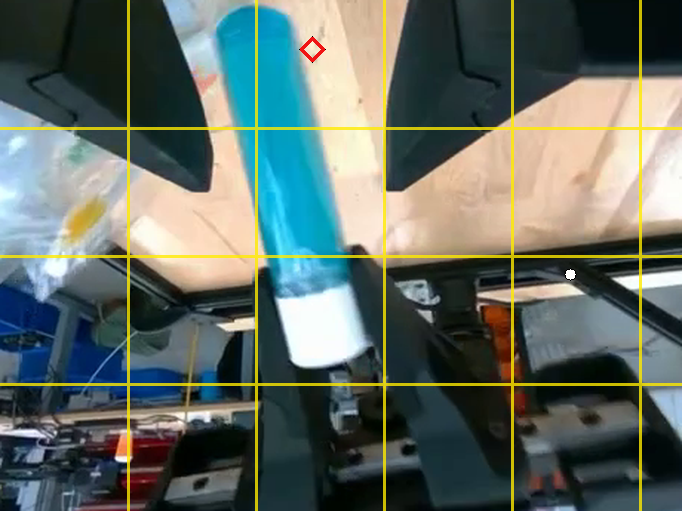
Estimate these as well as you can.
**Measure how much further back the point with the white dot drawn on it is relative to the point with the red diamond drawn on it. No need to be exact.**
About 264 mm

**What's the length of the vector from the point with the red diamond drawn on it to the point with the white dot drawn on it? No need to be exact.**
About 422 mm

